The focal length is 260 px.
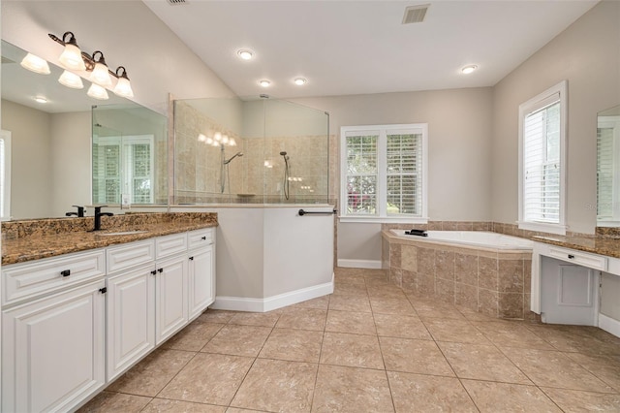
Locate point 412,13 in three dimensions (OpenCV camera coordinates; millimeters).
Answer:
(958, -1811, 2426)

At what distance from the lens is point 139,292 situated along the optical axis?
5.19 feet

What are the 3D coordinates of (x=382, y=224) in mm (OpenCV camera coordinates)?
(1177, 292, 4223)

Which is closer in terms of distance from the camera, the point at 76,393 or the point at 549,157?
the point at 76,393

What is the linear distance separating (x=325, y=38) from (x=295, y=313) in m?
2.89

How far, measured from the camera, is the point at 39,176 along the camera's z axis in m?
1.55

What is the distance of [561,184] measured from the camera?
106 inches

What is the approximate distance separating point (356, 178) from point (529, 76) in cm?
249

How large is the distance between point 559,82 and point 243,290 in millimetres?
3904

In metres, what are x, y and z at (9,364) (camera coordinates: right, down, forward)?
(-1.11, 0.58, 0.96)

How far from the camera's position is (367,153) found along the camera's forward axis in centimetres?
427

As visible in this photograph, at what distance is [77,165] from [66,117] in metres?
0.31

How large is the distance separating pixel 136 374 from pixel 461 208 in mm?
4344

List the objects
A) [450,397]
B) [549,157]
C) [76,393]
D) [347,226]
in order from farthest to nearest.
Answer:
[347,226]
[549,157]
[450,397]
[76,393]

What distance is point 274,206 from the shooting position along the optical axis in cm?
262

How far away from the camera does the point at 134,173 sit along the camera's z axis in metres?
2.29

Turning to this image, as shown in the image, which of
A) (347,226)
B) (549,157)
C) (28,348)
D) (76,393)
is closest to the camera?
(28,348)

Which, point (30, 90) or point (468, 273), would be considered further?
point (468, 273)

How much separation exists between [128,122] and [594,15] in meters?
4.23

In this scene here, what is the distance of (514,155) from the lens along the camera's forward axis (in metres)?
3.46

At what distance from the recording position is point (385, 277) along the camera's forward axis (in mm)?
3721

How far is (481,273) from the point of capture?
8.55ft
